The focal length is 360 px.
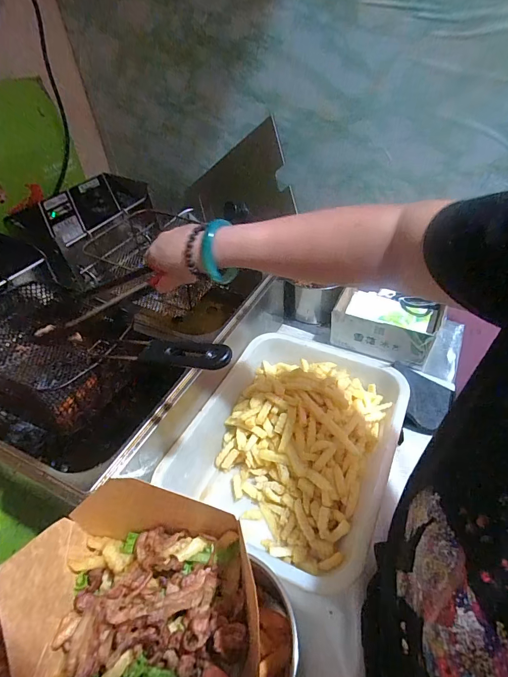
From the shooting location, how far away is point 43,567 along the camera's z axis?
331 millimetres

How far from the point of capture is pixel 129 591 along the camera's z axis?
0.342 metres

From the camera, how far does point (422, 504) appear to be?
0.864 feet

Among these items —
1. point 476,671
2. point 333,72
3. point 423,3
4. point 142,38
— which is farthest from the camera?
point 142,38

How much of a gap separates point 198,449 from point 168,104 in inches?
31.72

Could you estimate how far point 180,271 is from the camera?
1.419ft

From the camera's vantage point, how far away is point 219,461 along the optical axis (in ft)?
1.951

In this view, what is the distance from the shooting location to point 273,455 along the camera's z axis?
1.804 feet

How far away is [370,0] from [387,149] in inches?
8.61

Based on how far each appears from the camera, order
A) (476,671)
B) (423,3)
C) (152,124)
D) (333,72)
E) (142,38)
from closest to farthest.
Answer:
1. (476,671)
2. (423,3)
3. (333,72)
4. (142,38)
5. (152,124)

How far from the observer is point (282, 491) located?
534 mm

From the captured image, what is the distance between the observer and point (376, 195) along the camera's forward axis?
30.29 inches

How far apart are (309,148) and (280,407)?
561mm

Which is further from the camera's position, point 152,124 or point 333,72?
point 152,124

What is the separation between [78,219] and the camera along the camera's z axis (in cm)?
72.3

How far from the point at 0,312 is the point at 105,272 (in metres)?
0.197

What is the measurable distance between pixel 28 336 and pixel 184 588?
1.574ft

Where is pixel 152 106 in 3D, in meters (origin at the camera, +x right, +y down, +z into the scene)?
(-0.241, -0.559, 0.913)

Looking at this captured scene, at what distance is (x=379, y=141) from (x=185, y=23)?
45.6 centimetres

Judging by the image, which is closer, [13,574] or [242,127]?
[13,574]

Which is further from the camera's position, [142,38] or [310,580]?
[142,38]

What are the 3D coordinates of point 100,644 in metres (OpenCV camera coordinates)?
(-0.129, 0.260, 0.304)

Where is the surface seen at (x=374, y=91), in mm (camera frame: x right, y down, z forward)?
(222, -449, 660)
